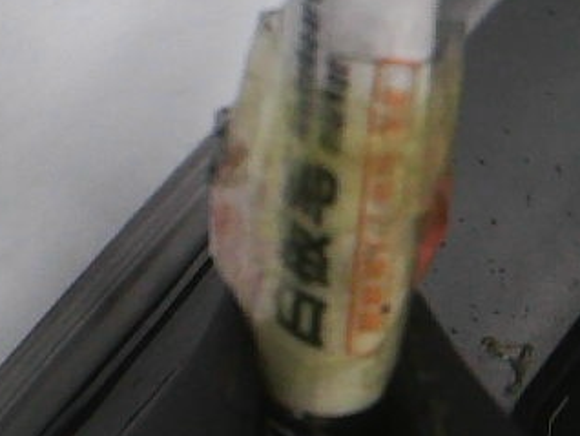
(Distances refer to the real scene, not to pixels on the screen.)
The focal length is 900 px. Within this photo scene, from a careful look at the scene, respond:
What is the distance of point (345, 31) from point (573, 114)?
1.016 metres

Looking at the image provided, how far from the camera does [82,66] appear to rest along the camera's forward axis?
0.197 meters

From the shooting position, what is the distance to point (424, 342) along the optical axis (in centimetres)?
9.9

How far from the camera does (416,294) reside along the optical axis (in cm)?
11.0

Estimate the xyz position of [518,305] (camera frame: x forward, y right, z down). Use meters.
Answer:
(1.023, 0.257, 0.097)

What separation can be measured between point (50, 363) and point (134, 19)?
8.7 cm

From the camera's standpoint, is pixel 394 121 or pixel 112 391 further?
pixel 112 391

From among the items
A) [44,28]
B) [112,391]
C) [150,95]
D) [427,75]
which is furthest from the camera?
[112,391]

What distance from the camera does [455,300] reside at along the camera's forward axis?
1.033 meters

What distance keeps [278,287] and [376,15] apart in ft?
0.101

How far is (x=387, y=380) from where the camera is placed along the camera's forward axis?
3.75 inches

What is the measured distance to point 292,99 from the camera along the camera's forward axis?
0.271ft

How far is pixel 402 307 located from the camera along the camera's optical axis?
95 mm

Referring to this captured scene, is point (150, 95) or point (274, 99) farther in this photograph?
point (150, 95)

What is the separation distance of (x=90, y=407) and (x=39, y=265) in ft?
0.143

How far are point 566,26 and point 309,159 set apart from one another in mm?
1035

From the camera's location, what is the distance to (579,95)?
1.033m

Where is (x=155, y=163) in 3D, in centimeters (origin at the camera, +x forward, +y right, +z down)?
(21.9, -3.2, -1.3)

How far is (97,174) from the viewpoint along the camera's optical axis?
212mm

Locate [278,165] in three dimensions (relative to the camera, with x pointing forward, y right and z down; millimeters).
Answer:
(87, -1, -5)

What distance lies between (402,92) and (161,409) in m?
0.037

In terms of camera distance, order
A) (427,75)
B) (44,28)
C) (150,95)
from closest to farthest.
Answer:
(427,75) → (44,28) → (150,95)

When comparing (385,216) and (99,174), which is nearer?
(385,216)
